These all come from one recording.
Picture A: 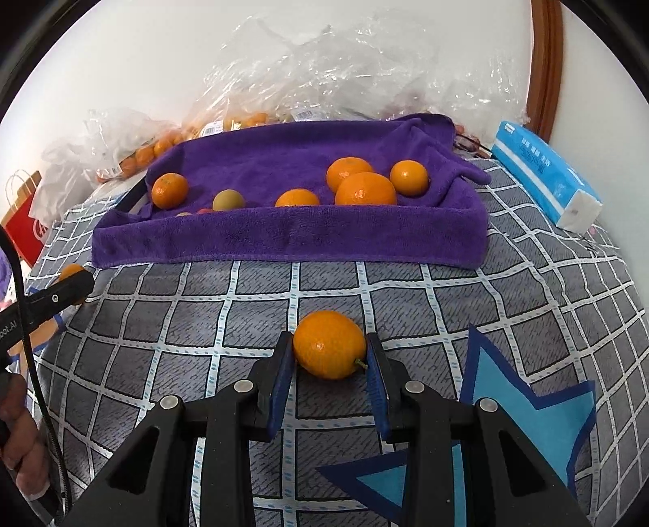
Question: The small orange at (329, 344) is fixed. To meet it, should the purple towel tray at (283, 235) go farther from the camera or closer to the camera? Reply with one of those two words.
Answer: closer

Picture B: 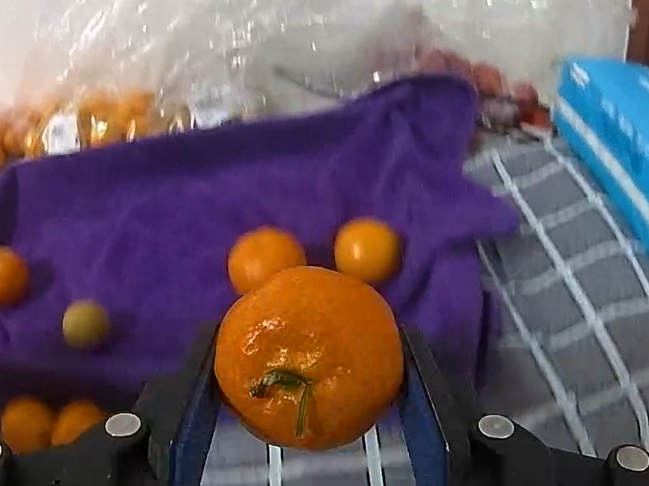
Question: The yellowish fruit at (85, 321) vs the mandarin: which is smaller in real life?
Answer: the yellowish fruit

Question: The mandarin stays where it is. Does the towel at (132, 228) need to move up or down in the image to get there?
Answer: down

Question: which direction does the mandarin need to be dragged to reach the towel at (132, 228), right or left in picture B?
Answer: left

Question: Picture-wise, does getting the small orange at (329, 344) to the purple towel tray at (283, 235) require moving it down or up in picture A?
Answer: up

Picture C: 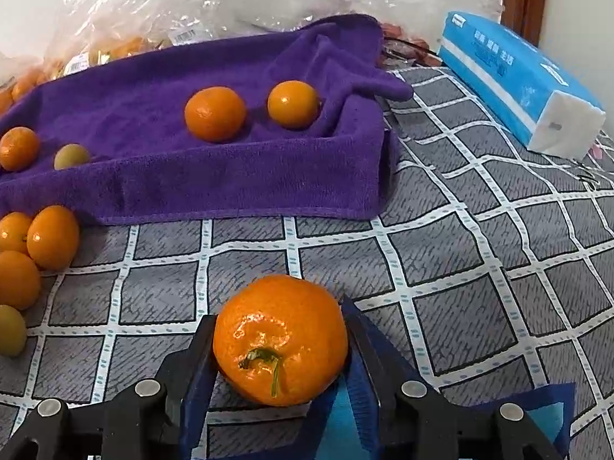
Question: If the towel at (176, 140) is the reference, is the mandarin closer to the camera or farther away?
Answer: closer

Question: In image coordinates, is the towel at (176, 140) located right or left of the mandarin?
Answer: left

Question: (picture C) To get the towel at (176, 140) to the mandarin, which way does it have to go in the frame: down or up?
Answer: down

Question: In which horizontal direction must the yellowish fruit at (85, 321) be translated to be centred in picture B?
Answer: right

